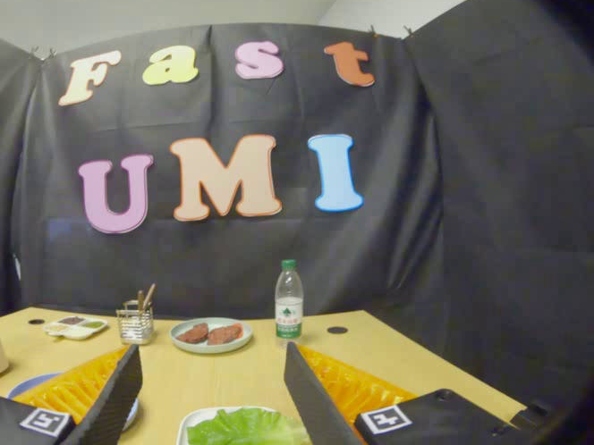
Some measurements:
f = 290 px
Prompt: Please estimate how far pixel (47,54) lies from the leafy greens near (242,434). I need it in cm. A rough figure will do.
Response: Around 201 cm.

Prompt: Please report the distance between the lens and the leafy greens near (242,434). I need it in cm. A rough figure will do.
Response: The leafy greens near (242,434) sits about 27 cm away.

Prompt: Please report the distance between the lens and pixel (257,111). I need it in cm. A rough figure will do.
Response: It's roughly 102 cm from the lens.

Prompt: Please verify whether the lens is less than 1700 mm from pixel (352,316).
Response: yep

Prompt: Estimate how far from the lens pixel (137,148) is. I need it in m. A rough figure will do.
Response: It's about 0.96 m away.

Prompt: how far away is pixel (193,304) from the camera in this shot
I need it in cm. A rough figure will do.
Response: Roughly 98 cm.

